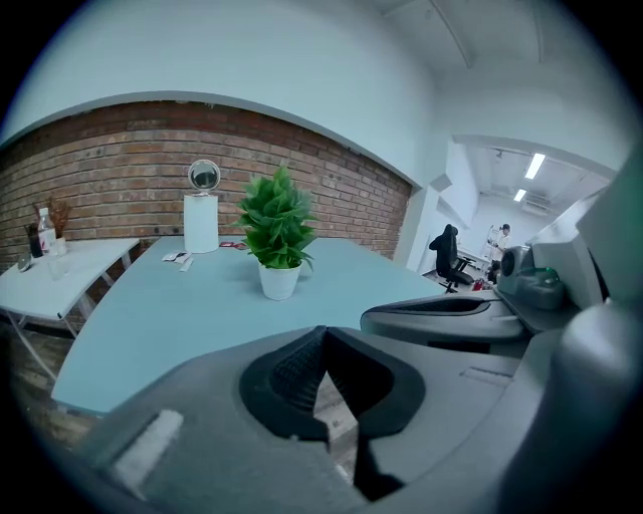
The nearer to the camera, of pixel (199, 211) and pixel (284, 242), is pixel (284, 242).
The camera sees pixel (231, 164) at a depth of 61.2 centimeters.
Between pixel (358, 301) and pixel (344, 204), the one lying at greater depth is pixel (344, 204).
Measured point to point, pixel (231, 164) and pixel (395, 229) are 157.4 centimeters apart.
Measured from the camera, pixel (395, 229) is 156.2 centimeters away.
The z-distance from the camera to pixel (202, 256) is 45.9 centimeters.
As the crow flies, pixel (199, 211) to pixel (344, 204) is 89.3 centimeters.
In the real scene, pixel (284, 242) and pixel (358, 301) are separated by 25.4 centimeters, point to point.
